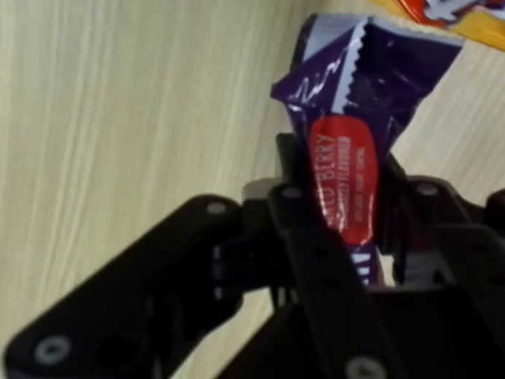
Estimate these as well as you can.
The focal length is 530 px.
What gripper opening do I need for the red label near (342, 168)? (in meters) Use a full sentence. The real-world width of the red label near (342, 168) is close to 0.018 meters.
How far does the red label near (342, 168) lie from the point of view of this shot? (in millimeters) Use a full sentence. The red label near (342, 168) sits 139 millimeters from the camera.
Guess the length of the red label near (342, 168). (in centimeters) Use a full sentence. The span of the red label near (342, 168) along its longest direction is 3.5 centimeters.
